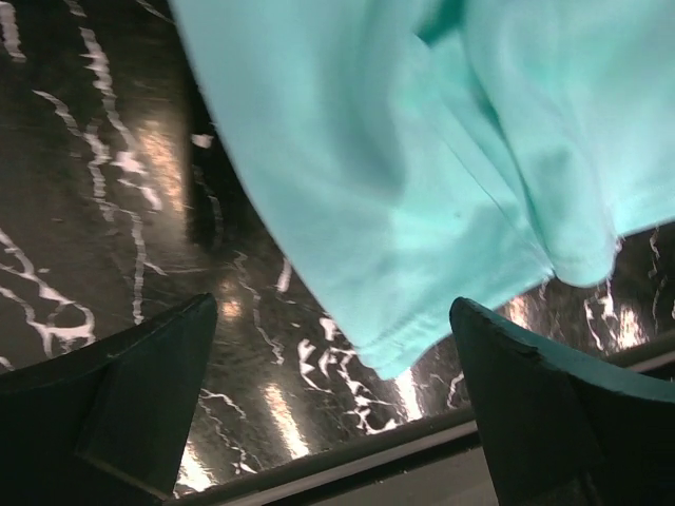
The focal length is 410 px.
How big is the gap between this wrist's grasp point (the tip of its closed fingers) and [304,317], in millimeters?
67

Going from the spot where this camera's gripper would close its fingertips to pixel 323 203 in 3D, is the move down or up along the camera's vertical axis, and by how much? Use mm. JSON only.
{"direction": "up", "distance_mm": 42}

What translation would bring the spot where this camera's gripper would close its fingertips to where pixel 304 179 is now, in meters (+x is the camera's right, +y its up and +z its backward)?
(-0.013, 0.052, -0.025)

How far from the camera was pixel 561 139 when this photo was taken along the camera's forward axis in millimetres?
177

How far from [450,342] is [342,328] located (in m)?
0.07

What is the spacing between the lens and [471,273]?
20.7 centimetres

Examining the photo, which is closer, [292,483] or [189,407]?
[189,407]

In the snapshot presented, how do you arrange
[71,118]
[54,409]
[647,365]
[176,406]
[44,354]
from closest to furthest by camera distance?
[54,409] → [176,406] → [71,118] → [44,354] → [647,365]

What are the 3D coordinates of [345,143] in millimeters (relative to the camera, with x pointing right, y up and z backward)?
(3, 47, -171)

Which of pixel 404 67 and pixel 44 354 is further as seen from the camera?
pixel 44 354

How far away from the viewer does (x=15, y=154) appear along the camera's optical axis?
15.9 cm

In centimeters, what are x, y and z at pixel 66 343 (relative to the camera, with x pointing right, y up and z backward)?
(-13.1, -4.2, -19.6)

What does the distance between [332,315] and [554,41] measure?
0.485 feet

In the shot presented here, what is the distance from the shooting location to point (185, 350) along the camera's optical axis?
12.1 cm

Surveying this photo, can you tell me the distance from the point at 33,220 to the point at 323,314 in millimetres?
136

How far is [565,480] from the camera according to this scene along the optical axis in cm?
7.7

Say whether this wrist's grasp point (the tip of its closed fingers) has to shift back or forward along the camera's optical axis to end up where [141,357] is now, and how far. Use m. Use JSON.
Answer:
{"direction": "back", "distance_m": 0.054}

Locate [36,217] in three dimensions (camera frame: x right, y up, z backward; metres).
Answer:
(-0.127, 0.016, -0.170)

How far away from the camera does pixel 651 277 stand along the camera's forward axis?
0.800 ft

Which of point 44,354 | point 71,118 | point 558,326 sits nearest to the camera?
point 71,118

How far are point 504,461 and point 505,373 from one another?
23 mm

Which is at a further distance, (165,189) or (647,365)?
(647,365)

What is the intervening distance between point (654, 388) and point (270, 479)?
0.791 ft

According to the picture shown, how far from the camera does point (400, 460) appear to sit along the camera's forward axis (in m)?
0.27

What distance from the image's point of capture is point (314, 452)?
10.06 inches

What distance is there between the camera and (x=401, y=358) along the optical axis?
217 millimetres

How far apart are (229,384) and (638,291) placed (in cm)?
24.7
